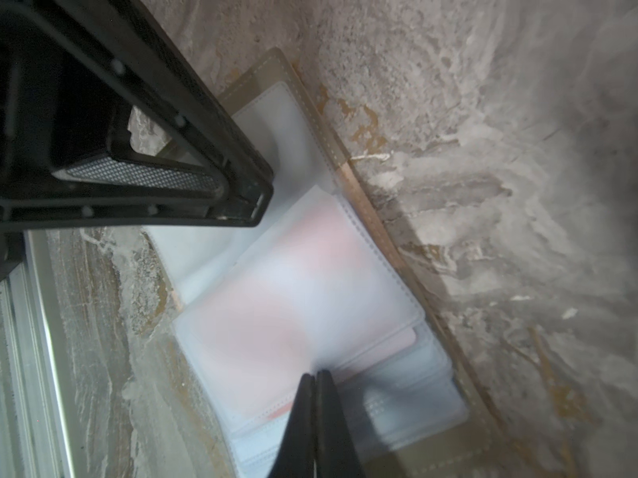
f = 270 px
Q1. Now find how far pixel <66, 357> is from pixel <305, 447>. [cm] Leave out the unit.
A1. 20.1

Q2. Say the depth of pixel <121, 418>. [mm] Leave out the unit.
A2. 150

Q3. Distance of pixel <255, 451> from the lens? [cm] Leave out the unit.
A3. 11.0

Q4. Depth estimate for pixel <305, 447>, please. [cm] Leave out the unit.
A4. 6.2

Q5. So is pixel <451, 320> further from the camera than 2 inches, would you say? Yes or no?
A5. yes

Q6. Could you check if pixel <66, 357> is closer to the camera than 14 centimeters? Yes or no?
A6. no

